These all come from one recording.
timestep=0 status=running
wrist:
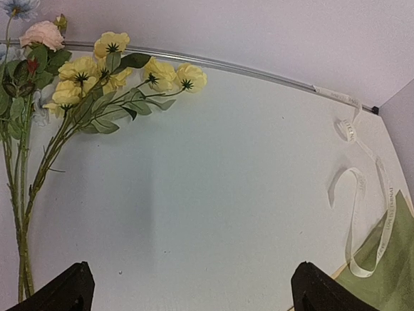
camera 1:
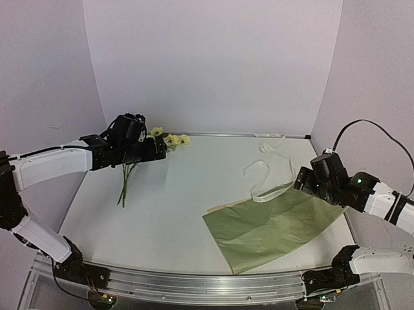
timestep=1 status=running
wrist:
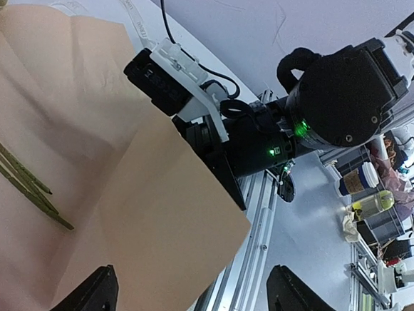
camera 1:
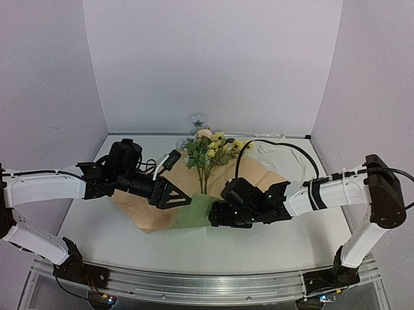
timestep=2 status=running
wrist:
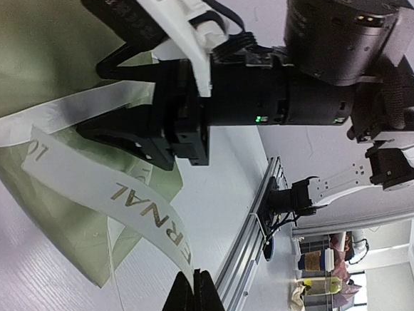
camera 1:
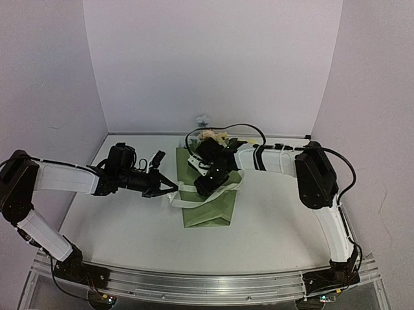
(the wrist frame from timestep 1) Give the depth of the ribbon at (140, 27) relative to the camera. 48.1 cm
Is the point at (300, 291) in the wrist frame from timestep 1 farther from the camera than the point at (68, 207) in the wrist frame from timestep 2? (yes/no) No
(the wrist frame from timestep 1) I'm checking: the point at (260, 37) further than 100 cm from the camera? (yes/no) No
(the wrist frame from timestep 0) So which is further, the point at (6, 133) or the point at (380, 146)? The point at (380, 146)
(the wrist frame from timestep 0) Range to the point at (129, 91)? 32.3 cm
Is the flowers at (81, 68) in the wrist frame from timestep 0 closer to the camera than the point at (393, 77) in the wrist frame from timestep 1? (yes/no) No
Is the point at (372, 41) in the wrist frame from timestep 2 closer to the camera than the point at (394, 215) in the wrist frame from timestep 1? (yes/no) Yes
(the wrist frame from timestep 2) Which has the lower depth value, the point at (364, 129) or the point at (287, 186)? The point at (364, 129)
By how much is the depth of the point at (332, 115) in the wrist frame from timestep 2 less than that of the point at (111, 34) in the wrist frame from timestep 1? 25.8 cm
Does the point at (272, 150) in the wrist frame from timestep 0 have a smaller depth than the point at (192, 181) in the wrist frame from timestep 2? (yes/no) No
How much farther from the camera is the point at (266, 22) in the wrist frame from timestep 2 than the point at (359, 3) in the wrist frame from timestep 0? 25.7 cm
